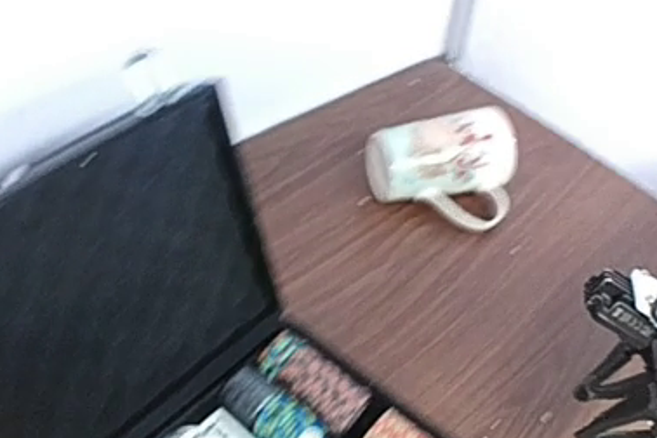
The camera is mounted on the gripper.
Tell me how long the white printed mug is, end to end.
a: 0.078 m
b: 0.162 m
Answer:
b
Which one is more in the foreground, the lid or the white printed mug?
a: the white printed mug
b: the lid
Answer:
b
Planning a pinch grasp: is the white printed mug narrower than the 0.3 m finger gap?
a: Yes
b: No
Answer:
a
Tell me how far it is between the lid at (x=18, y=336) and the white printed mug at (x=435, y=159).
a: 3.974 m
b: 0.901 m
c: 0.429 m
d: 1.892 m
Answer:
c
